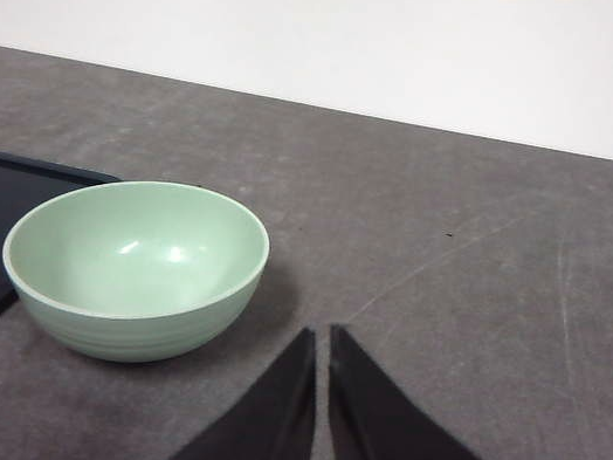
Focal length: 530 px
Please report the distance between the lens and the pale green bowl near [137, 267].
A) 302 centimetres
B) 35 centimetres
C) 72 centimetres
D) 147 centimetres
B) 35 centimetres
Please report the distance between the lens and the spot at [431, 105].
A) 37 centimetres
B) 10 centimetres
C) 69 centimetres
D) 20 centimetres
C) 69 centimetres
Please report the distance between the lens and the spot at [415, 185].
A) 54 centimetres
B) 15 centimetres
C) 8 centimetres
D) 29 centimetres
A) 54 centimetres
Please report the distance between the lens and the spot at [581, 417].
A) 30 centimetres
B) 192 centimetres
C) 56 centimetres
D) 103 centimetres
A) 30 centimetres
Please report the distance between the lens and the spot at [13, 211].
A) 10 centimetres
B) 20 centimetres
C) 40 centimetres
C) 40 centimetres
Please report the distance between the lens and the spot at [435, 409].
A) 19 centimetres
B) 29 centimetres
B) 29 centimetres
